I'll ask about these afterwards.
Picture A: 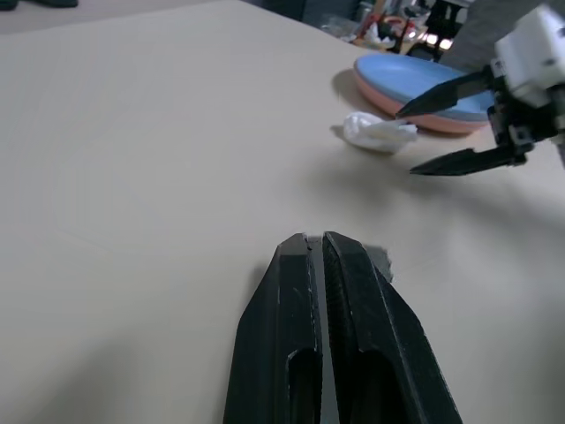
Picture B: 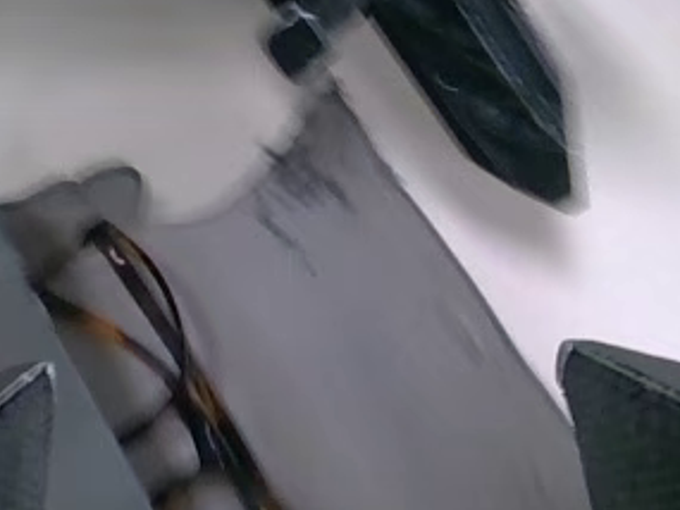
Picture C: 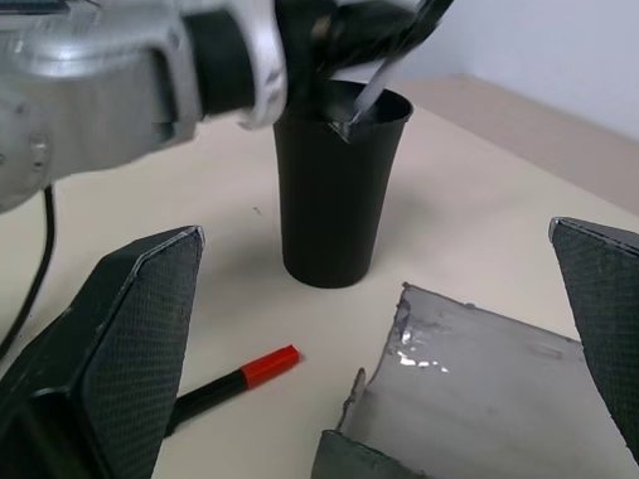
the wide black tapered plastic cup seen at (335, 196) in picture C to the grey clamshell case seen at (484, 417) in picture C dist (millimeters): 135
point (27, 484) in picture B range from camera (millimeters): 87
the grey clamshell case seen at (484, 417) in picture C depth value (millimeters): 239
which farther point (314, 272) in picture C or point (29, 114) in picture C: point (314, 272) in picture C
